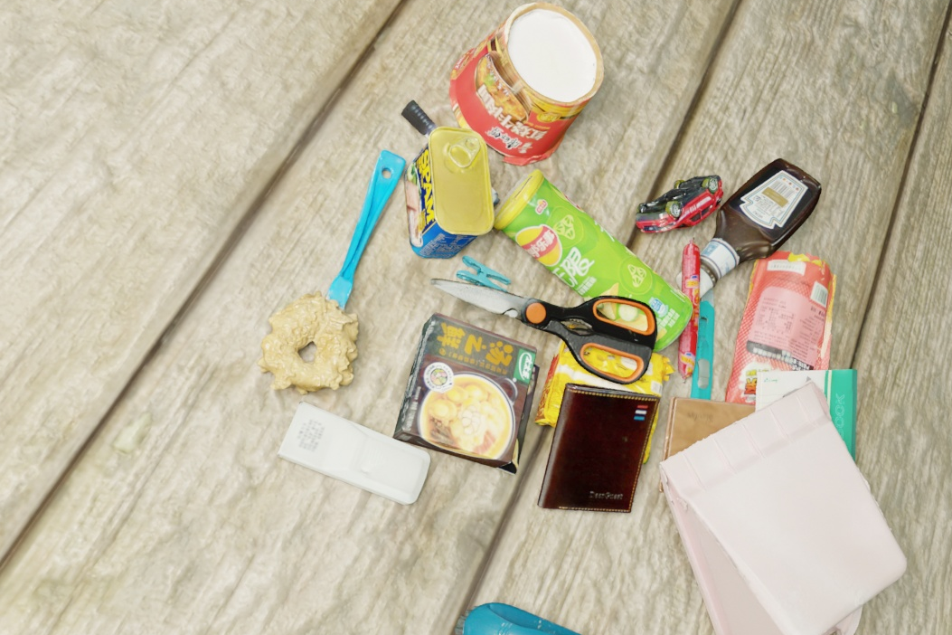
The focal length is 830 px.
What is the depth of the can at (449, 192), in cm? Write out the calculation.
Endpoints: (443, 126), (454, 256)
Real size ≈ 12.1 cm
Size in the image = sqrt((454 - 443)^2 + (256 - 126)^2) = 130 px
Distance from the camera = focal length * real size / size in the image = 830 * 12.1 / 130 = 77.3 cm
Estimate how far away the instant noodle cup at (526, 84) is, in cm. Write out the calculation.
Endpoints: (575, 16), (482, 137)
Real size ≈ 15.4 cm
Size in the image = sqrt((575 - 482)^2 + (137 - 16)^2) = 153 px
Distance from the camera = focal length * real size / size in the image = 830 * 15.4 / 153 = 83.5 cm
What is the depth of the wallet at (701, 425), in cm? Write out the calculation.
Endpoints: (662, 455), (754, 406)
Real size ≈ 10.8 cm
Size in the image = sqrt((754 - 662)^2 + (455 - 406)^2) = 104 px
Distance from the camera = focal length * real size / size in the image = 830 * 10.8 / 104 = 86.2 cm
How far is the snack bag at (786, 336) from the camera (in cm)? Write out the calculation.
Endpoints: (782, 251), (753, 403)
Real size ≈ 17.4 cm
Size in the image = sqrt((782 - 753)^2 + (403 - 251)^2) = 155 px
Distance from the camera = focal length * real size / size in the image = 830 * 17.4 / 155 = 93.2 cm
